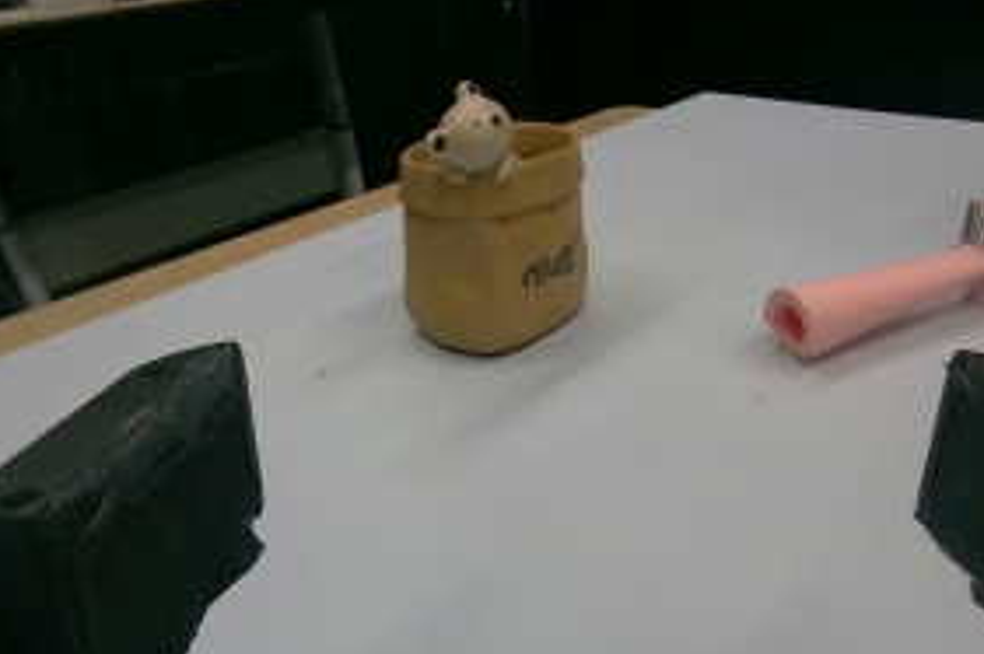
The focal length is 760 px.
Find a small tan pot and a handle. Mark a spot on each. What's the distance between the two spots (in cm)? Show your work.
Small tan pot: at (495, 243), depth ≈ 29.8 cm
Handle: at (821, 313), depth ≈ 29.0 cm
Difference across the image ≈ 12.8 cm
Depth difference = 29.8 - 29.0 = 0.8 cm
Straight-line distance = sqrt(difference across the image^2 + depth difference^2) = sqrt(12.8^2 + 0.8^2) = 12.8 cm
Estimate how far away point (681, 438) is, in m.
0.27
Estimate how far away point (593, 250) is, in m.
0.42
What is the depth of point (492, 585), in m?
0.22
